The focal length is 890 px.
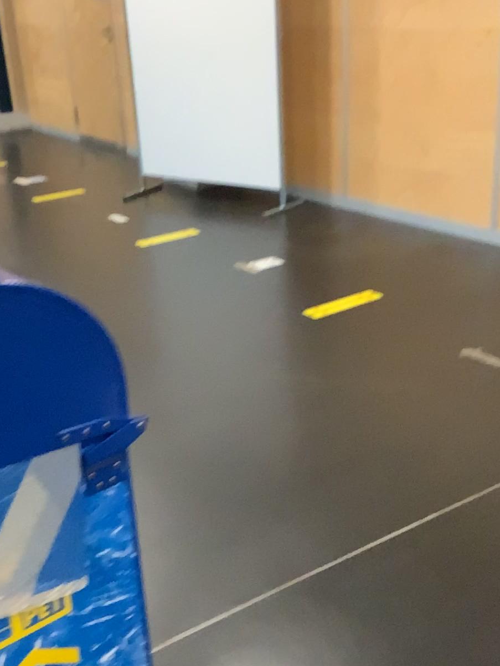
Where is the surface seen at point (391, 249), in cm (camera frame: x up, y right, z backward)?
(42, 72, -455)

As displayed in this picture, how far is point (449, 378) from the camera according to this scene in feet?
10.8

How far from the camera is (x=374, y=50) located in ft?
16.6

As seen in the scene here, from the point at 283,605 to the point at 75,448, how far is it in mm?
1174

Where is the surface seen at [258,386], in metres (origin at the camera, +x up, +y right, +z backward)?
(-0.20, 0.03, -3.27)

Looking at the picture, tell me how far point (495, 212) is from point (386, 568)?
9.49 feet

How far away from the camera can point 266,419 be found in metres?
3.02

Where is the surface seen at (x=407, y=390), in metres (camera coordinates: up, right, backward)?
(-0.21, 0.56, -3.20)

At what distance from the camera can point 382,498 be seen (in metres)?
2.55

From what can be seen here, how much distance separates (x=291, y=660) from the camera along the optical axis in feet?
6.39

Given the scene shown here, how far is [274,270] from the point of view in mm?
4385

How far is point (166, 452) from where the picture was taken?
2.82 m

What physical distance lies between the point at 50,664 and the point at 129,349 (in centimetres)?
252

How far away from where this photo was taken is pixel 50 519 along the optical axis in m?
1.12

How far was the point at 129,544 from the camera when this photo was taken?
4.05 feet
